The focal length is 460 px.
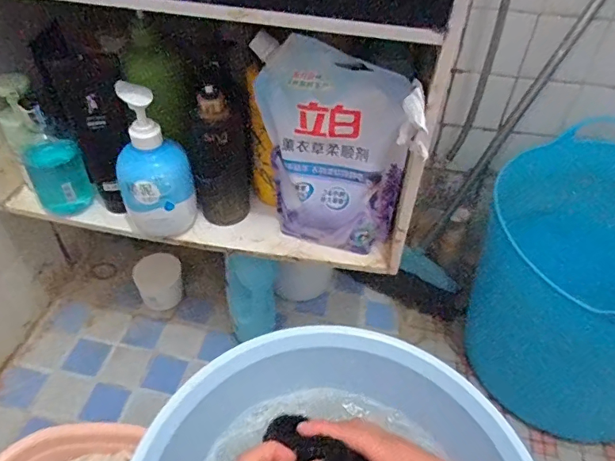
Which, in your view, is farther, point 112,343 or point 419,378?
point 112,343

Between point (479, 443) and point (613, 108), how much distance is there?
0.678 m

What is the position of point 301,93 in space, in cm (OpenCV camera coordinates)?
(-0.7, -15.2, 51.2)

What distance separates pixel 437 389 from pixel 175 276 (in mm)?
578

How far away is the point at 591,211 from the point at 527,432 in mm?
423

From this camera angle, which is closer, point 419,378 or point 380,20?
point 380,20

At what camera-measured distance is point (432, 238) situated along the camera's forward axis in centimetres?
95.0

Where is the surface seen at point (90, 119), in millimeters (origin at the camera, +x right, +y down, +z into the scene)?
(-261, -134, 554)

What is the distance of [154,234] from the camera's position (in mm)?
613

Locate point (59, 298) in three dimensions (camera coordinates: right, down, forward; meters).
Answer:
(-0.500, 0.137, 0.931)

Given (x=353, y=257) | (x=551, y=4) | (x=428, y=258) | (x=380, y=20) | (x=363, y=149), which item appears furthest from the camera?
(x=428, y=258)

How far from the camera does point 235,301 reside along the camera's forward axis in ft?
2.957

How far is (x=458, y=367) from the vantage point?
2.961 feet

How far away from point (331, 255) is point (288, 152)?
0.149 meters

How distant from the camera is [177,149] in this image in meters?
0.579

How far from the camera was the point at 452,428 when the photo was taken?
1.734 ft

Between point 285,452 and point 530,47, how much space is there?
0.783 meters

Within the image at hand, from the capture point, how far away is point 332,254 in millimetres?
605

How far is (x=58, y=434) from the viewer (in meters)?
0.661

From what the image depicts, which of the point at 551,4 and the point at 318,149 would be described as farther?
the point at 551,4

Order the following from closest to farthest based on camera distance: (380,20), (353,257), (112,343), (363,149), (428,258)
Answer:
(380,20) → (363,149) → (353,257) → (112,343) → (428,258)

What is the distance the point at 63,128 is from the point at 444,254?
721mm

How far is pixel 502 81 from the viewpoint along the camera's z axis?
2.748 feet
